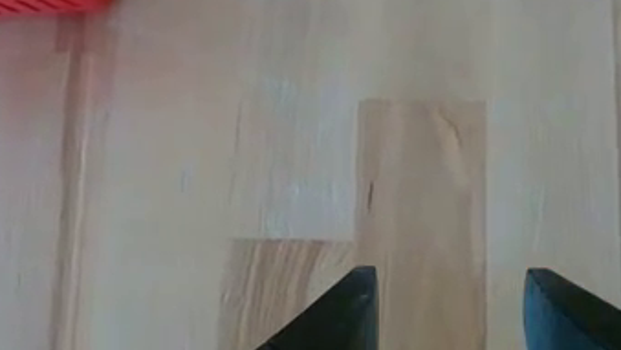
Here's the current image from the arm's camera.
Estimate the camera's range to the surface at (145, 334). 20 cm
Please estimate how far the surface at (526, 87) lies from the surface at (4, 290). 19 cm
Judging from the image, how far is the surface at (570, 178) from the surface at (173, 63)? 14 cm
